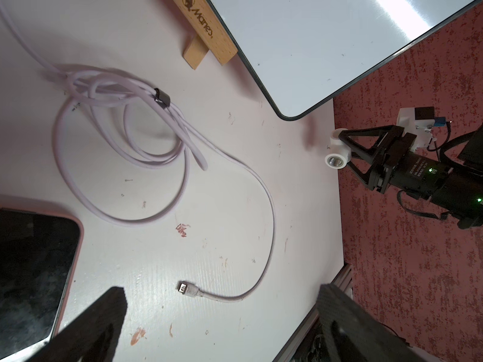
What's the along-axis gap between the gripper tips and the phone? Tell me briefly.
The phone is 0.025 meters ahead.
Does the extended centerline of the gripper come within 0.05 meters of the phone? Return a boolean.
False
